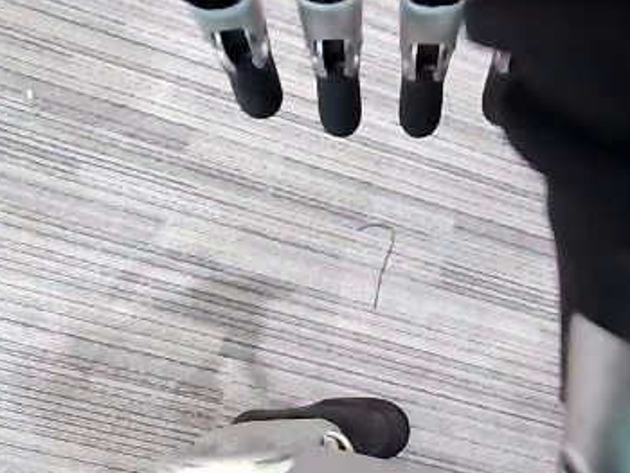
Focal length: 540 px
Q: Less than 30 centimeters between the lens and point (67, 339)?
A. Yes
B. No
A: B. No
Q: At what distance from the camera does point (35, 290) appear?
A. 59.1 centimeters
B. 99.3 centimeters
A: A. 59.1 centimeters
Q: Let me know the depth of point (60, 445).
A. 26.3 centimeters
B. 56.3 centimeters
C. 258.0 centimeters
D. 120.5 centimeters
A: B. 56.3 centimeters
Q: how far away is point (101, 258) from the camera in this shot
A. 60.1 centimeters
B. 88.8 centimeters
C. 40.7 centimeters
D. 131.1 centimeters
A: A. 60.1 centimeters
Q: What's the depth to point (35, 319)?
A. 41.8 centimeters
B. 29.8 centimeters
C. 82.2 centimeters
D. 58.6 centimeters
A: D. 58.6 centimeters
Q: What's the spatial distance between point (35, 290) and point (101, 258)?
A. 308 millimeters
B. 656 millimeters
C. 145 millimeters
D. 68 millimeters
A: D. 68 millimeters
